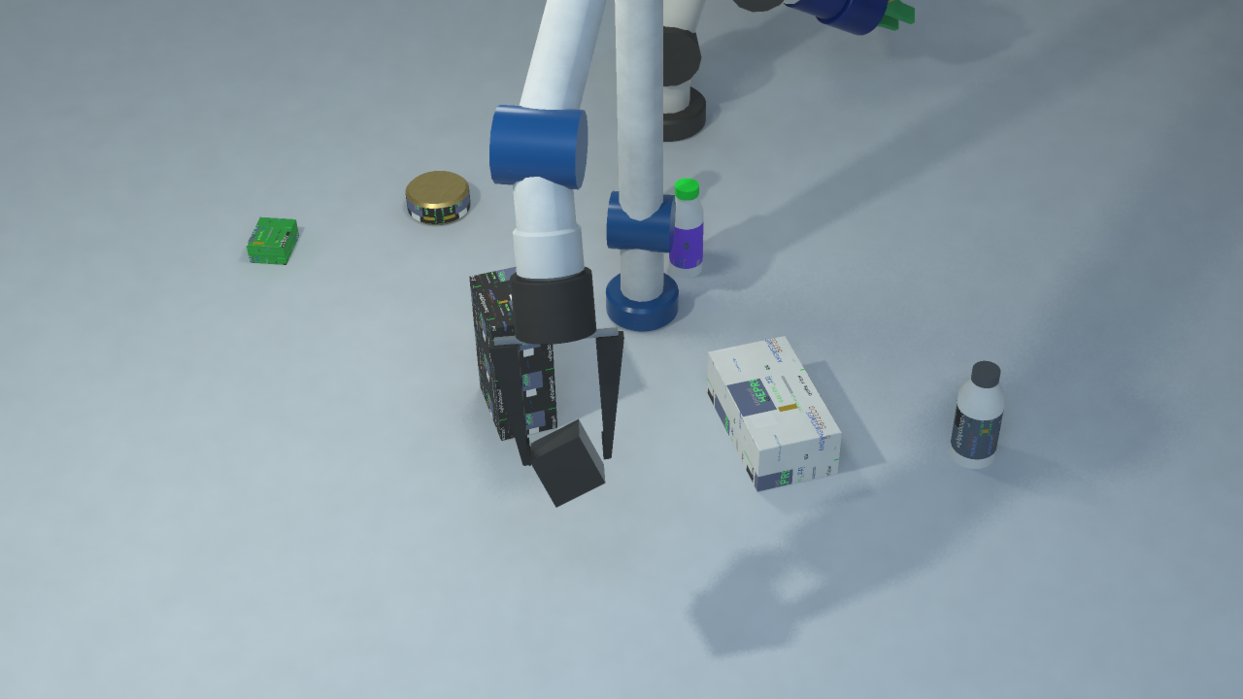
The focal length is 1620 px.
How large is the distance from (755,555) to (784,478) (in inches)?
4.27

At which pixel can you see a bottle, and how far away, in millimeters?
(688, 230), 2016 millimeters

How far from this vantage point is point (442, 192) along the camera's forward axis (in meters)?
2.156

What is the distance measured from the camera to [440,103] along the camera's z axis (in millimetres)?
2389

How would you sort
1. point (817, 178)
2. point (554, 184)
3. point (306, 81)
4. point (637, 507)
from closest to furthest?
1. point (554, 184)
2. point (637, 507)
3. point (817, 178)
4. point (306, 81)

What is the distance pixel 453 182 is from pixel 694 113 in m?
0.366

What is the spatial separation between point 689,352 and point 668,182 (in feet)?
1.179

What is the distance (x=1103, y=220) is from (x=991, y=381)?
1.717ft

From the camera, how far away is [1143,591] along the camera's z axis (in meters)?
1.661

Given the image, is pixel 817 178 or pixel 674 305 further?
pixel 817 178

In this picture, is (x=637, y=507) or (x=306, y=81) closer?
(x=637, y=507)

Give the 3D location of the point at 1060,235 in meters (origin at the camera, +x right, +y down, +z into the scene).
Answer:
(0.575, -0.149, 2.121)

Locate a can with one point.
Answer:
(438, 197)

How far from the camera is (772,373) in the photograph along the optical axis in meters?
1.829

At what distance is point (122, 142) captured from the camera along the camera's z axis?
7.625ft

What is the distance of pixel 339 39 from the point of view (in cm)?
253.5

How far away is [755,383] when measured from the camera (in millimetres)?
1816

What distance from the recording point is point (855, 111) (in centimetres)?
235.5

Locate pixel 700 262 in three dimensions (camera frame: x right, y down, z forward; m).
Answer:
(0.101, -0.111, 2.062)
